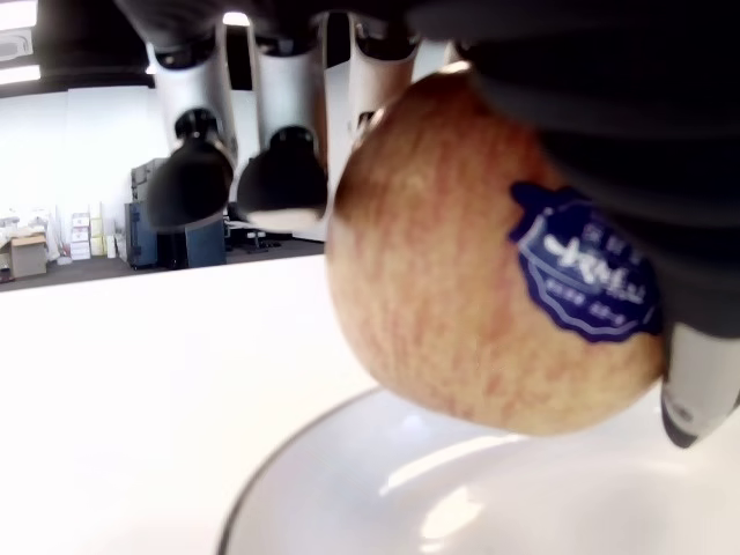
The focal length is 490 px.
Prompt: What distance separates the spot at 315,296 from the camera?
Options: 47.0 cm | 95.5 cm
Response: 47.0 cm

